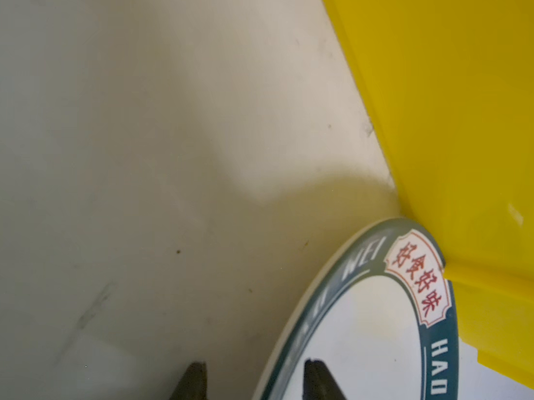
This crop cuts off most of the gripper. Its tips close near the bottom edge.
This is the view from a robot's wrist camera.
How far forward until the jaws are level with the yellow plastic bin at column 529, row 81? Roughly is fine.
In the pointing direction, the distance still to close between the jaws and the yellow plastic bin at column 529, row 81 is 3 cm.
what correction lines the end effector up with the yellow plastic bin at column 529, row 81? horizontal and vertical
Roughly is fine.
The gripper is lined up with the yellow plastic bin at column 529, row 81 once it moves 7 cm right and 7 cm up.
